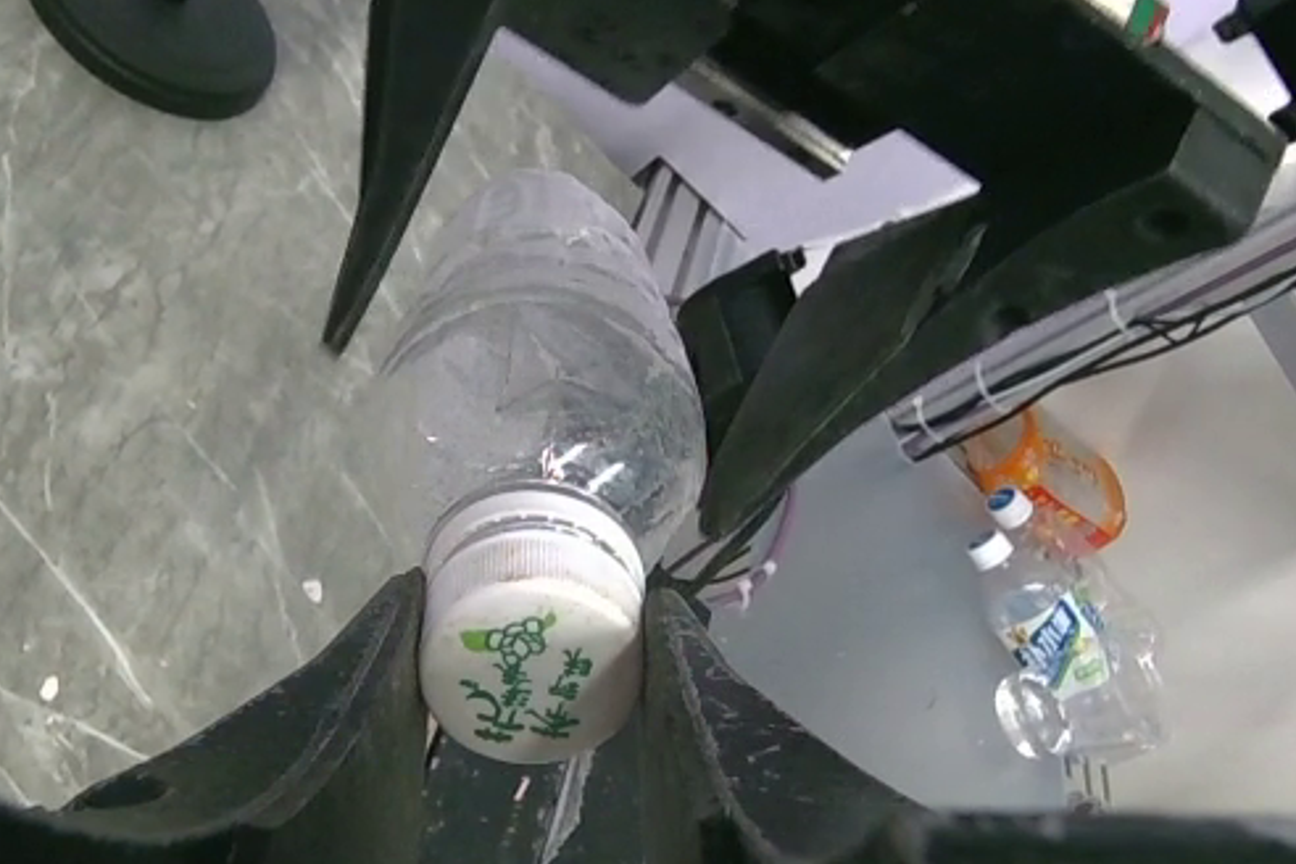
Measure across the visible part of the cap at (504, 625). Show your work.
Actual size ≈ 2.6 cm
Endpoints: (426, 623), (639, 630)
Apparent size = √((639 - 426)² + (630 - 623)²) = 213 px
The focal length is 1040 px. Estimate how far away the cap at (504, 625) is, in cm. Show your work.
Distance from the camera = focal length × actual size / apparent size = 1040 × 2.6 / 213 = 12.7 cm
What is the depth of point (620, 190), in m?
0.71
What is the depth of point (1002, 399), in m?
0.78
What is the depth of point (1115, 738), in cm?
75.5
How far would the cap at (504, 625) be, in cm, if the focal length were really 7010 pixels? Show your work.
Distance from the camera = focal length × actual size / apparent size = 7010 × 2.6 / 213 = 85.6 cm
